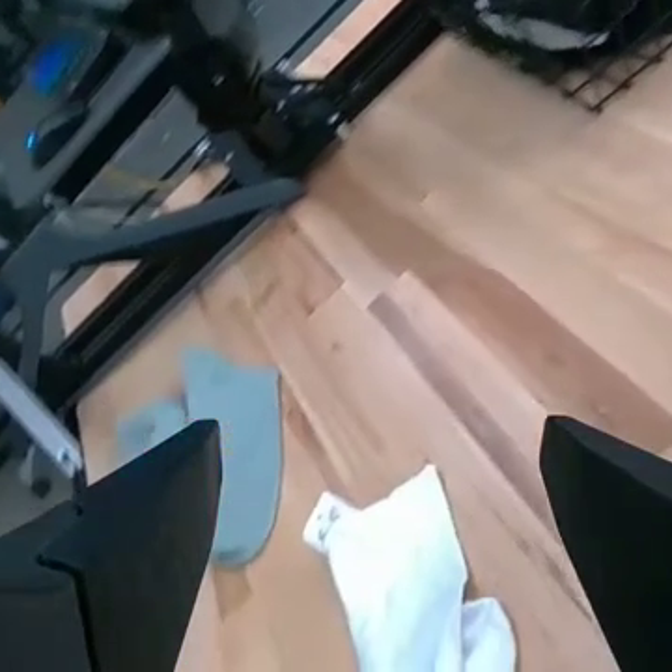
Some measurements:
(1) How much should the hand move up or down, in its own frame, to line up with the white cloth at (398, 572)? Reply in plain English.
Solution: It's 19.7 cm down.
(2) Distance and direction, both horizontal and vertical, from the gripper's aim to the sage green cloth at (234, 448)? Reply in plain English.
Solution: Roughly 9.2 cm left and 19.8 cm down.
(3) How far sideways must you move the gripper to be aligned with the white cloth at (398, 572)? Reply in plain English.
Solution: For the white cloth at (398, 572): 2.6 cm right.
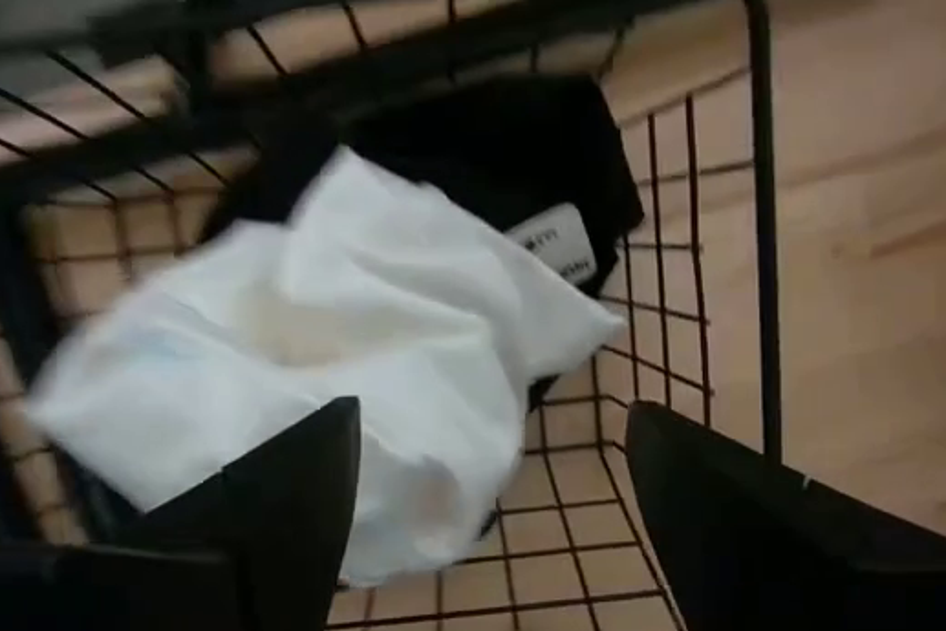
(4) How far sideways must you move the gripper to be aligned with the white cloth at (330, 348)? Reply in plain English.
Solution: For the white cloth at (330, 348): 4.3 cm left.
